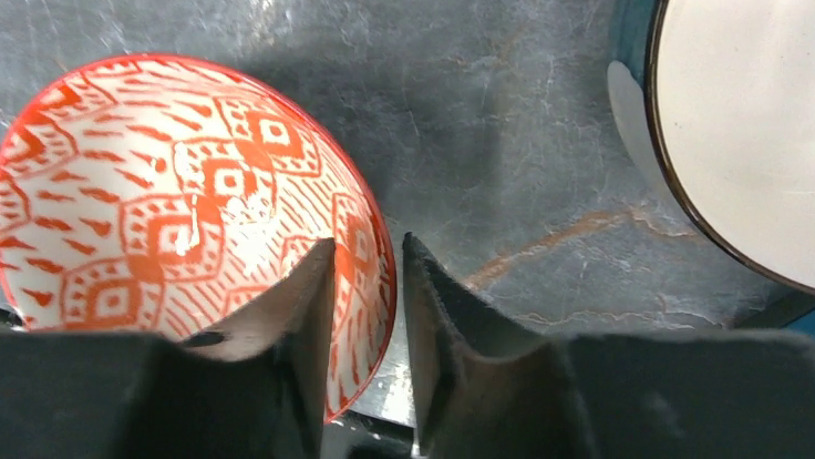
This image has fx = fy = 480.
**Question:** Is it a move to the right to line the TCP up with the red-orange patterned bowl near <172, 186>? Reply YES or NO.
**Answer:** NO.

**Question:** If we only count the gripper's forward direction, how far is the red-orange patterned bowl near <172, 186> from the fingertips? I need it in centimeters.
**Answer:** 2.6

